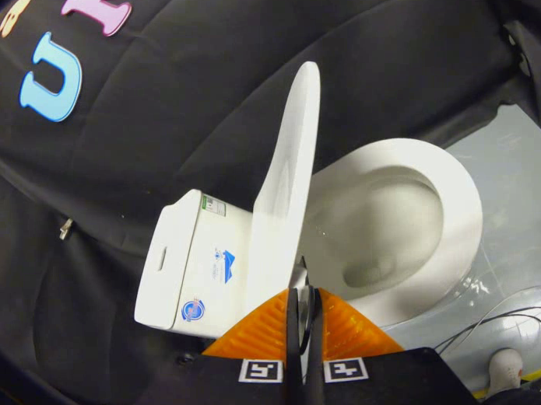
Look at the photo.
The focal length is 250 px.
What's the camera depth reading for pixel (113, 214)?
38.4 inches.
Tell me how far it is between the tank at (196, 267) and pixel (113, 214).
29.7 inches.
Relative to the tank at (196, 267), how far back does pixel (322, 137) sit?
10.0 inches.
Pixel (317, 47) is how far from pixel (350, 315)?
24.9 inches.
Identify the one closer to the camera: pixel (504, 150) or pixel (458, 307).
Pixel (458, 307).
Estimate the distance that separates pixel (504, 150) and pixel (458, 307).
22.7 inches.
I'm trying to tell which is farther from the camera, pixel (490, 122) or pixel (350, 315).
Pixel (490, 122).
